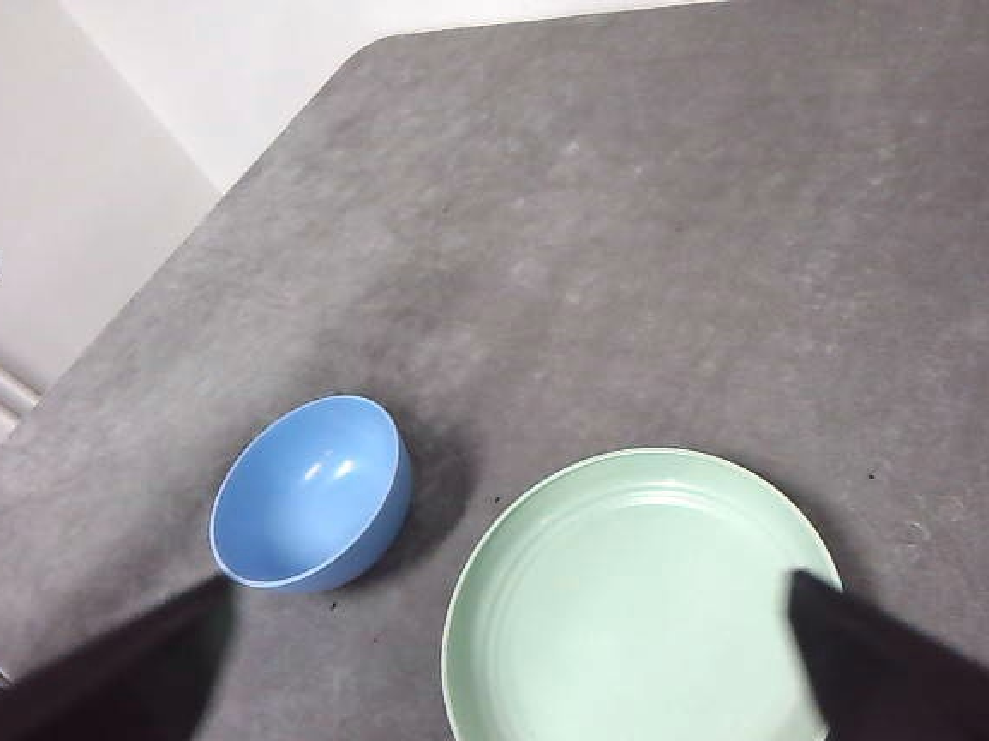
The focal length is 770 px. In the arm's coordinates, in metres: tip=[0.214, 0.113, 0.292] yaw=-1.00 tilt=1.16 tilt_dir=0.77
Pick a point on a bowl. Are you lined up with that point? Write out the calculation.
Bowl: pixel (311, 491)
Going straight down, the gripper lands: below the image
Error right in the image ≈ -0.257 m
Error up in the image ≈ 0.257 m
Image right, in the arm's axes = (cos(yaw), sin(yaw)) = (cos(-1.00), sin(-1.00)) = (0.540, -0.841)
Image up, in the arm's axes = (-sin(yaw), cos(yaw)) = (0.841, 0.540)
Move = error right × image right + error up × image up = -0.257 × (0.540, -0.841) + 0.257 × (0.841, 0.540) = (0.077, 0.355) m
New position = tip + move = (0.214, 0.113) + (0.077, 0.355) = (0.291, 0.468) m
Distance to move = √(0.077² + 0.355²) = 0.363 m
Lined up (within 0.02 m)? 0.363 ≥ 0.02, so no
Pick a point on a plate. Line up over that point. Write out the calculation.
Plate: pixel (635, 637)
Going straight down, the gripper lands: below the image
Error right in the image ≈ -0.048 m
Error up in the image ≈ 0.118 m
Image right, in the arm's axes = (cos(yaw), sin(yaw)) = (cos(-1.00), sin(-1.00)) = (0.540, -0.841)
Image up, in the arm's axes = (-sin(yaw), cos(yaw)) = (0.841, 0.540)
Move = error right × image right + error up × image up = -0.048 × (0.540, -0.841) + 0.118 × (0.841, 0.540) = (0.073, 0.104) m
New position = tip + move = (0.214, 0.113) + (0.073, 0.104) = (0.287, 0.217) m
Distance to move = √(0.073² + 0.104²) = 0.127 m
Lined up before the move (within 0.02 m)? 0.127 ≥ 0.02, so no
